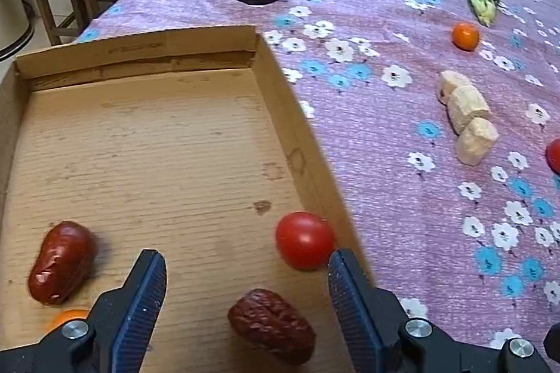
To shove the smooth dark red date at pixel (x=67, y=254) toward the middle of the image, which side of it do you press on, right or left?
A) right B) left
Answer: B
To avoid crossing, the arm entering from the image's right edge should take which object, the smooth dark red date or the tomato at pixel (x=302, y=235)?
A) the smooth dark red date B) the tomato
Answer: B
